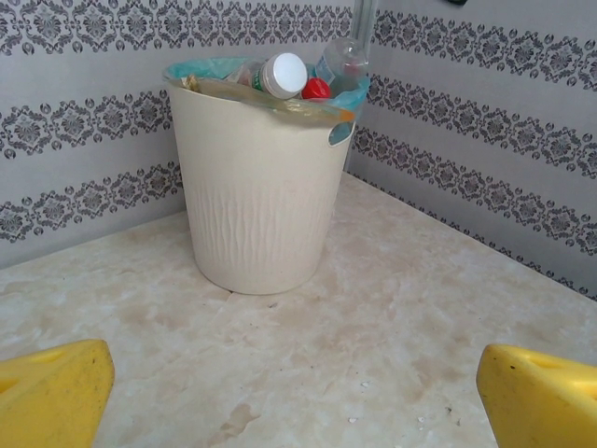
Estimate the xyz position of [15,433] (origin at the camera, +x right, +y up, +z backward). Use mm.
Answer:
(-48, -36, -63)

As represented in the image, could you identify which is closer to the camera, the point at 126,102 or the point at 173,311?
the point at 173,311

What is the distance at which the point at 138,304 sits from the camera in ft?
1.753

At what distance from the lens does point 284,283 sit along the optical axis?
22.10 inches

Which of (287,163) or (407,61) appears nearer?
(287,163)

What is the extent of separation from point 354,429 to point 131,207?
1.739 feet

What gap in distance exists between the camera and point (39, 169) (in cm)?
55.0

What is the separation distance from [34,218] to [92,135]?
0.528 ft

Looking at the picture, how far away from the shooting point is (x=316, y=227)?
52.9 centimetres

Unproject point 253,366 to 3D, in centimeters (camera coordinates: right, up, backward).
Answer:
(-5.0, -17.7, -46.6)

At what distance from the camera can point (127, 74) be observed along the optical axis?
57.3 cm

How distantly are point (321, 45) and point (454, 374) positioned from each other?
0.703 meters

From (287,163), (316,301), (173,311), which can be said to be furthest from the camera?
(316,301)

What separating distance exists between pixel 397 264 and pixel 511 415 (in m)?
0.596

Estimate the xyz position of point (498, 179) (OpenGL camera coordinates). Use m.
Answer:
(0.423, 0.097, -0.747)

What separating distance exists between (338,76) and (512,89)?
0.478 metres

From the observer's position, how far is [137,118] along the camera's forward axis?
2.022 ft

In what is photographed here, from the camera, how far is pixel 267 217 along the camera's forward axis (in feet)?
1.537

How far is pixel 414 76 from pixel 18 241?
823 millimetres

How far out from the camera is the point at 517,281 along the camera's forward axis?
0.649 meters

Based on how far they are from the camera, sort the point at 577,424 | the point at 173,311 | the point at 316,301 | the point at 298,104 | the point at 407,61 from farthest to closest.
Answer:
the point at 407,61 → the point at 316,301 → the point at 173,311 → the point at 298,104 → the point at 577,424

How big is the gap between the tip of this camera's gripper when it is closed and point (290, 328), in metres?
0.442

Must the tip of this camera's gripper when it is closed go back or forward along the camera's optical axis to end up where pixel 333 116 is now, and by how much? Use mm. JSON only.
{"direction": "forward", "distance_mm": 306}

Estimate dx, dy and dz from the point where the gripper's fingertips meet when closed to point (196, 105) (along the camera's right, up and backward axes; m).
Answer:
(-0.106, 0.168, -0.307)

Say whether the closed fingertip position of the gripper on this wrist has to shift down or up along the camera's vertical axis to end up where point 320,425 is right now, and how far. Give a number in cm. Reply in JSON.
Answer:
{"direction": "down", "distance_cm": 18.8}

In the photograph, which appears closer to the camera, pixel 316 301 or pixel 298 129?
pixel 298 129

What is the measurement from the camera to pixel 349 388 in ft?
1.477
